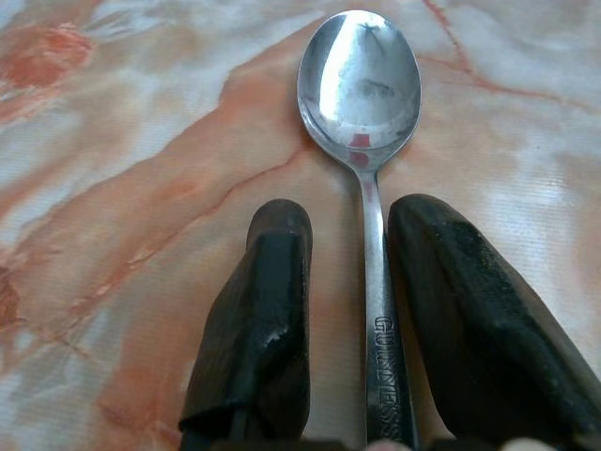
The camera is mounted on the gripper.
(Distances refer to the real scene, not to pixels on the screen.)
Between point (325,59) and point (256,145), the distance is 4.3 cm.
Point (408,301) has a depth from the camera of 8.6 cm.
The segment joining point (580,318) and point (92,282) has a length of 12.4 cm.
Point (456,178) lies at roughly 11.3 cm from the camera.
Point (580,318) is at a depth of 8.9 cm.
